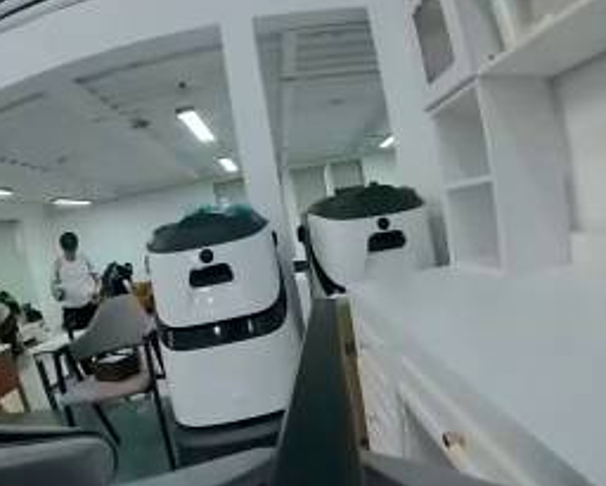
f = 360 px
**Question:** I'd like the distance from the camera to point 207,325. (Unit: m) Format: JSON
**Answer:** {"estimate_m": 1.31}

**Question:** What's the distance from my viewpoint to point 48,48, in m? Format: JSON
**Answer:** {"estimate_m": 2.05}

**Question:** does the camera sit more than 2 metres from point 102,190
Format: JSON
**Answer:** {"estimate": true}

